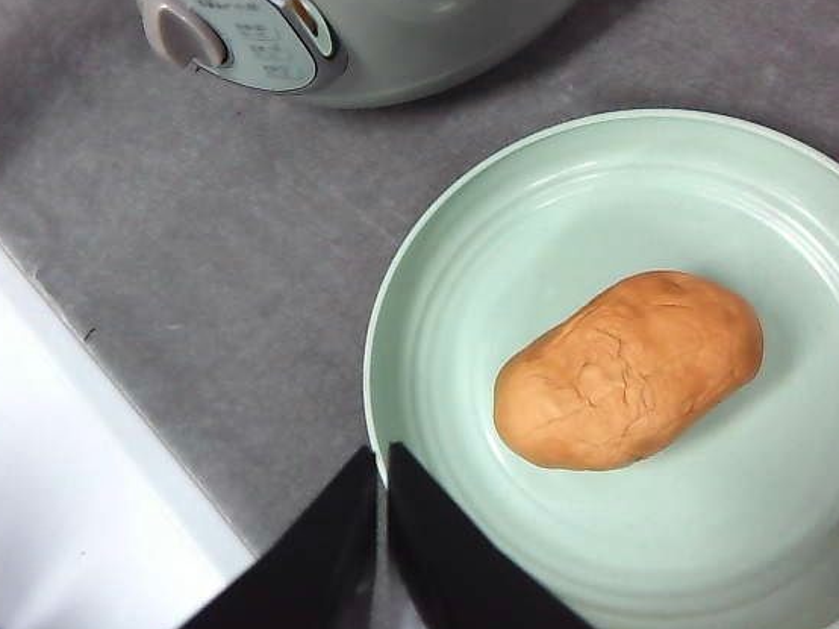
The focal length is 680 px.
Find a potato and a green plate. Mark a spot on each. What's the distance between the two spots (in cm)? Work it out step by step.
Potato: pixel (603, 390), depth: about 21.8 cm
Green plate: pixel (708, 549), depth: about 24.0 cm
Offset in the image plane: about 7.3 cm
Depth offset = 24.0 - 21.8 = 2.2 cm
Distance = sqrt(offset in the image plane^2 + depth offset^2) = sqrt(7.3^2 + 2.2^2) = 7.6 cm
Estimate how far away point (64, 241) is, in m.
0.385
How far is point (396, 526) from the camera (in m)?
0.101
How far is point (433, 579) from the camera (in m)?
0.080
